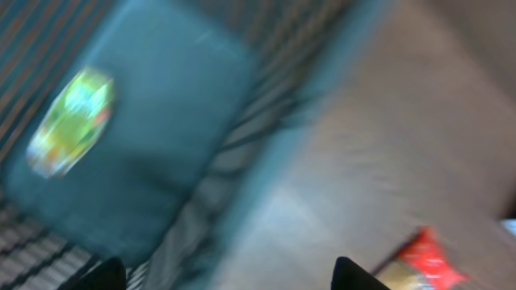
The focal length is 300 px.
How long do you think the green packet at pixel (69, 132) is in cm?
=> approximately 16.6 cm
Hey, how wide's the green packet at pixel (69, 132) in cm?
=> approximately 7.8 cm
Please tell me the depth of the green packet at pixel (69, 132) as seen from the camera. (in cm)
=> approximately 42.3 cm
